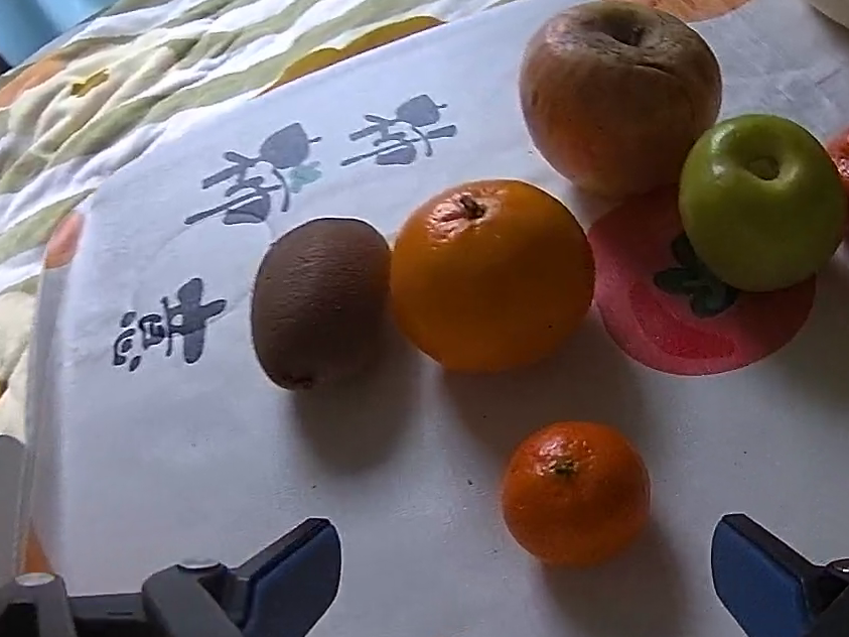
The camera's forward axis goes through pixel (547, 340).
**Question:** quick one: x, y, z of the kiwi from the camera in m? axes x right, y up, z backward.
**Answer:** (-0.063, 0.018, -0.223)

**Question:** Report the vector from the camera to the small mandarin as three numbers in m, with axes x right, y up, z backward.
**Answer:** (0.012, -0.031, -0.174)

